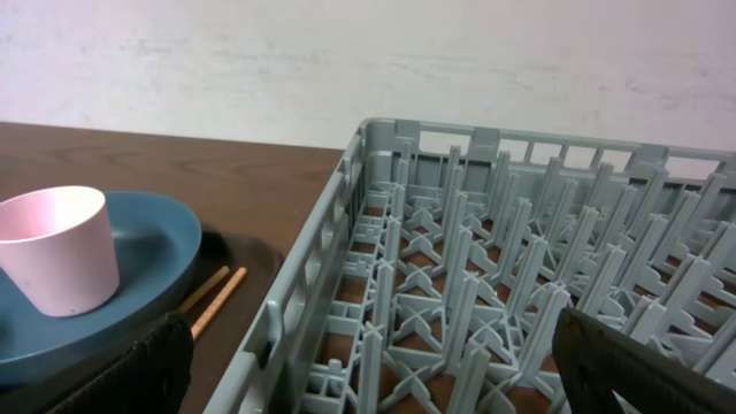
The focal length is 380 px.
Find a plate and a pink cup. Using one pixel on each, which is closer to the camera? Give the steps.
Plate: pixel (156, 246), depth ≈ 37.0 cm
Pink cup: pixel (58, 247), depth ≈ 25.5 cm
Comparison: 25.5 < 37.0
Closer to the camera: pink cup
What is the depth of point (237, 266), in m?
0.362
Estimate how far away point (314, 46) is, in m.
0.541
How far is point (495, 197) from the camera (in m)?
0.431
